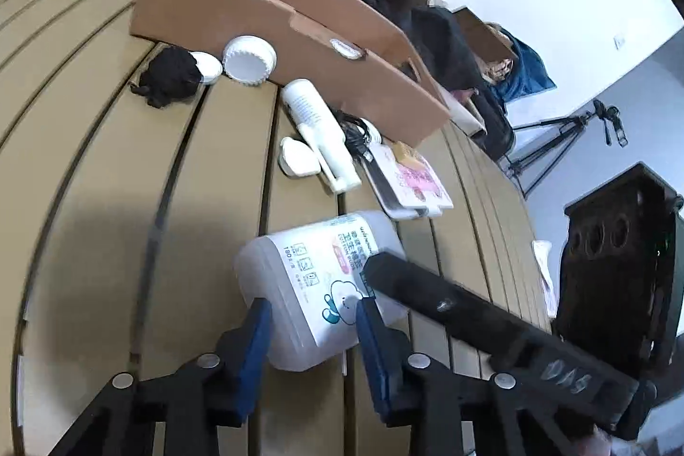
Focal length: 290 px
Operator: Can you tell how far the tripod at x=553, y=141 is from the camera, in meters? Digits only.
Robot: 0.880
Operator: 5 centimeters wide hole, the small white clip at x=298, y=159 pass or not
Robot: Yes
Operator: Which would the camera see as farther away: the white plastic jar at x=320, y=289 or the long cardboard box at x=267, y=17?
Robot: long cardboard box
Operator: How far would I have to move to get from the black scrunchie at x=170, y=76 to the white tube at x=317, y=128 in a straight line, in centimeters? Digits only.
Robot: 10.6
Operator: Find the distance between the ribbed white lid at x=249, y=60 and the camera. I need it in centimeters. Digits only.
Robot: 18.8
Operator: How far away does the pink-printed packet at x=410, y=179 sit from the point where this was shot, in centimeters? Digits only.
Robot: 25.1
